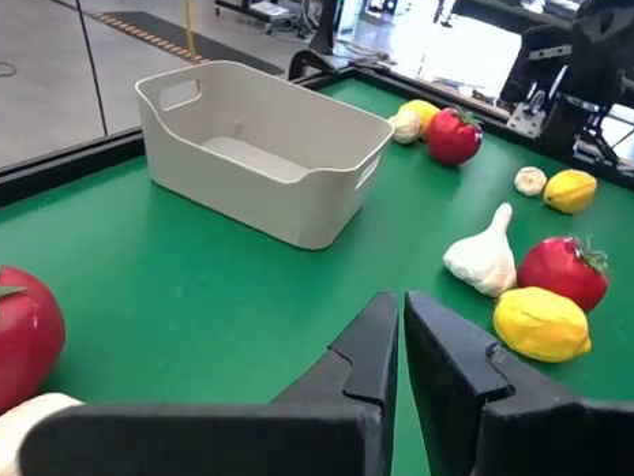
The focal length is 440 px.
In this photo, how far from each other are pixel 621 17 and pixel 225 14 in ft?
14.81

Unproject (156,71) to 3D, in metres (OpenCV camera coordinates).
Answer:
(-1.043, -1.088, 2.994)

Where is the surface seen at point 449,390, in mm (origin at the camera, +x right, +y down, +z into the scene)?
(22, 25, 70)

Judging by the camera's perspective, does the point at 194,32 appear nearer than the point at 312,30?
Yes

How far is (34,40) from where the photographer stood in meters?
2.96

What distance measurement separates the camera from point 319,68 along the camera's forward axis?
2.380 feet

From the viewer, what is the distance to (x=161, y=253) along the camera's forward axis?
33.9 cm

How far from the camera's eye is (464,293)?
14.24 inches

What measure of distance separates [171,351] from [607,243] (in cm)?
47.7

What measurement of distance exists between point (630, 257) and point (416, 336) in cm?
50.3

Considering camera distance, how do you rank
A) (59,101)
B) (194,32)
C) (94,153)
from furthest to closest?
1. (194,32)
2. (59,101)
3. (94,153)

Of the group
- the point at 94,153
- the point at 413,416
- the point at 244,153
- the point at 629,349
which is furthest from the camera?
the point at 244,153

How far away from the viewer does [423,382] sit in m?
0.09

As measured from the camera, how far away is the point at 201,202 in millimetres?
390

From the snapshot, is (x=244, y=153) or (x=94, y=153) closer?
(x=94, y=153)

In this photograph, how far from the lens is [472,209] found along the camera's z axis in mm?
483

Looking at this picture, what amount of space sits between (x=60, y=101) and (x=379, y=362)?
2763mm

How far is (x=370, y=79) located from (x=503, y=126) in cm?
24.5

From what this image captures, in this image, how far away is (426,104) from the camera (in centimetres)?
60.3

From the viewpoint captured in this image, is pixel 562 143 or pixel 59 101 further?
pixel 59 101

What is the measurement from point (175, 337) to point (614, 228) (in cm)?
51.8

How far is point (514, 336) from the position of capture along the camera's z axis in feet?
1.00

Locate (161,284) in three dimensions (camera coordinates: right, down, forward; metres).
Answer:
(-0.106, 0.032, 0.314)
